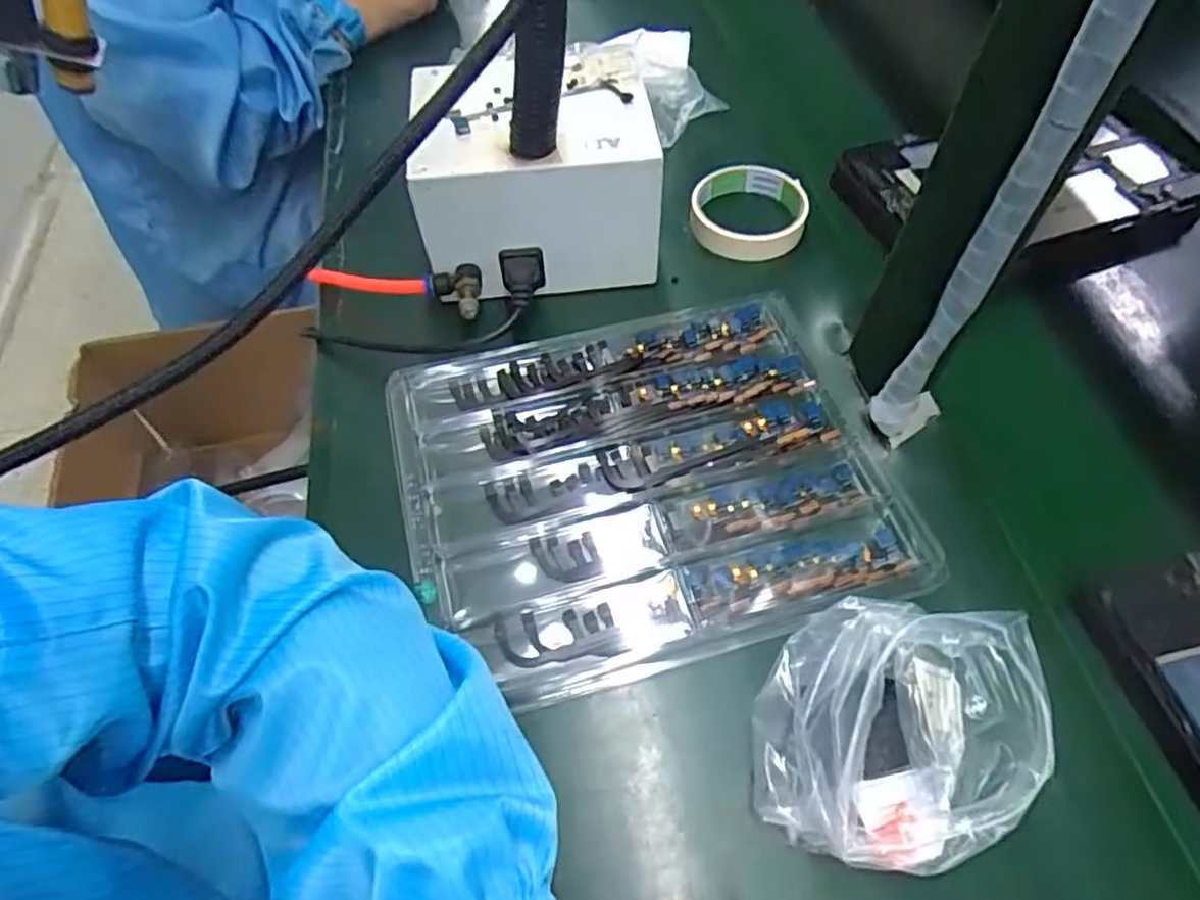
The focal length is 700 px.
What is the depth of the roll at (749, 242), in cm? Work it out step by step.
Endpoints: (689, 212), (809, 212)
Actual span: about 9.3 cm
Apparent span = 809 - 689 = 120 px
Distance = focal length * actual span / apparent span = 700 * 9.3 / 120 = 54.3 cm
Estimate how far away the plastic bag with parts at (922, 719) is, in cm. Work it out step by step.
Endpoints: (752, 736), (1054, 736)
Actual span: about 13.3 cm
Apparent span = 1054 - 752 = 302 px
Distance = focal length * actual span / apparent span = 700 * 13.3 / 302 = 30.8 cm
